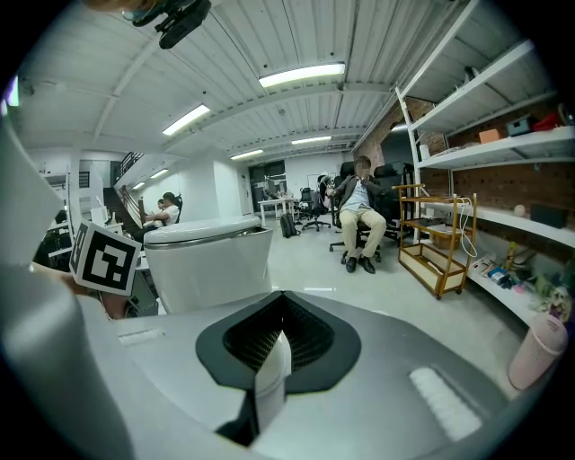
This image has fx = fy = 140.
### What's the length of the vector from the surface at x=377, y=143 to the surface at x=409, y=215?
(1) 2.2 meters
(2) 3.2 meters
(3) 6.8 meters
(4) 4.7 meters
(1)

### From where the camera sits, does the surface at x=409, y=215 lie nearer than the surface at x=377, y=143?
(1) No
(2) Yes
(2)

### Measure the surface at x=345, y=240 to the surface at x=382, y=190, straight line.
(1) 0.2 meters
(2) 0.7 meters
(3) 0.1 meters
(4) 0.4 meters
(2)

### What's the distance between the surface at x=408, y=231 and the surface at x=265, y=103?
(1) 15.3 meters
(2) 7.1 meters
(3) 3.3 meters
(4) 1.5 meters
(3)

